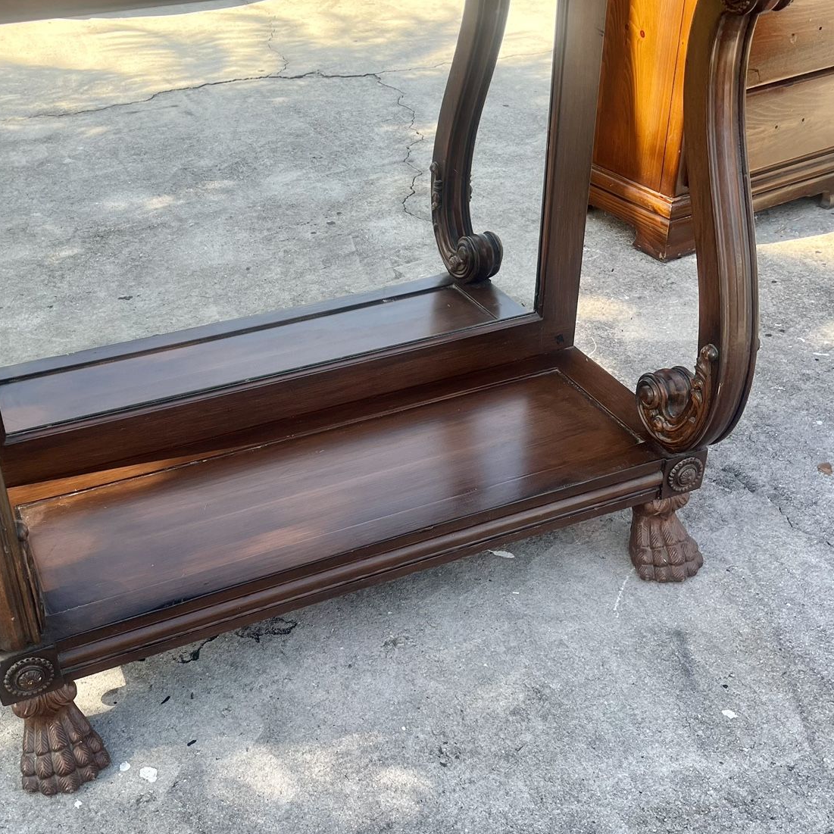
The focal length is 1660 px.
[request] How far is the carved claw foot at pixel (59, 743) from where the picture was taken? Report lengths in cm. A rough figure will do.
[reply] 196 cm
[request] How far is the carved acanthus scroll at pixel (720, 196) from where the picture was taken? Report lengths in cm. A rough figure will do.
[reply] 200 cm
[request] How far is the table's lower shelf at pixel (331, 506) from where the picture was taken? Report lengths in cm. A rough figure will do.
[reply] 213 cm
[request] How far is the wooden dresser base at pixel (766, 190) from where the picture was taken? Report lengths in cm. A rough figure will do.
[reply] 311 cm
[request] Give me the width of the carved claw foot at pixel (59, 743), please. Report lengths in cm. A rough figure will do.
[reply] 12 cm
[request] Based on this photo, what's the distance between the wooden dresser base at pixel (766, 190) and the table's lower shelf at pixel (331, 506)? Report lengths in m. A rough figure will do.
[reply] 1.39 m
